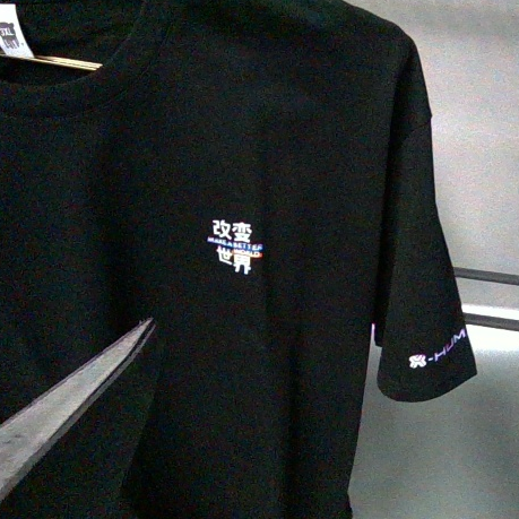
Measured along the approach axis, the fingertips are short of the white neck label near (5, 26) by 8.1 in.
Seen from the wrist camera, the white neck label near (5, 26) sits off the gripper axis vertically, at 2.0 in up.
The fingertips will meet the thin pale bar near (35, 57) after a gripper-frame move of 6.5 in left, 1.4 in up and 8.2 in forward.
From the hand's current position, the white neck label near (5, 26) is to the left.
